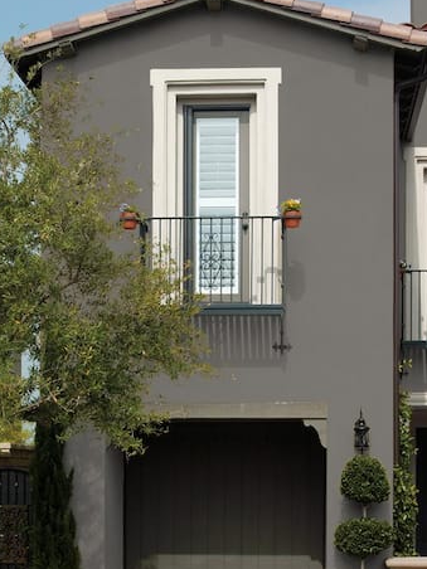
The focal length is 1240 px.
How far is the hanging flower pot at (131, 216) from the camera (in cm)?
1346.9
